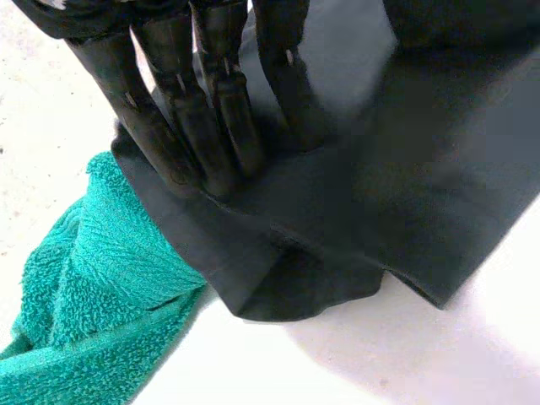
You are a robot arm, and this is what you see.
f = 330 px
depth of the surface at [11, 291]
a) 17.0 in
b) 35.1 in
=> a
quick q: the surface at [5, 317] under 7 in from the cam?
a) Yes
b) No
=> b
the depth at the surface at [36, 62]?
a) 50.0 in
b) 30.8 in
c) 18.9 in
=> c
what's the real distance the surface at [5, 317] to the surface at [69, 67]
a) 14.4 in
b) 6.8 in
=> a
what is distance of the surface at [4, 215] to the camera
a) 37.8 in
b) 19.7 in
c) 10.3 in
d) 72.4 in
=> b
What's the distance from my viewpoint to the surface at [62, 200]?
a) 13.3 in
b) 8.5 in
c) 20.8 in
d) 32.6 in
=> c
